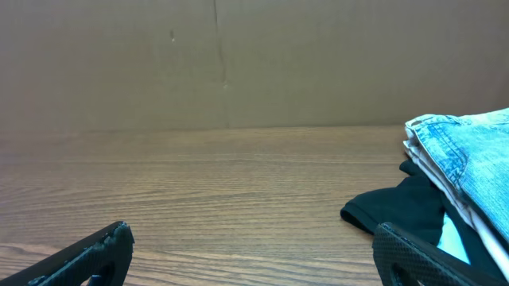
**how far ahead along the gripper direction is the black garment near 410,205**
roughly 20.0cm

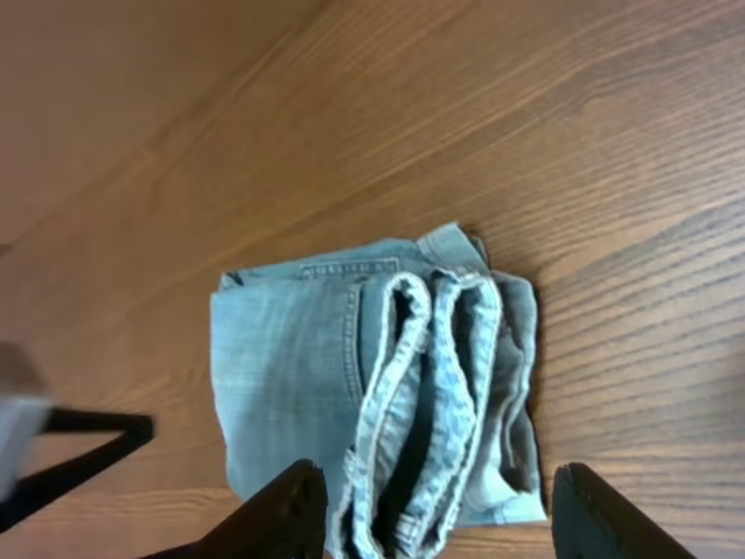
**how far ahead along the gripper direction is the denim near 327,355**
roughly 24.7cm

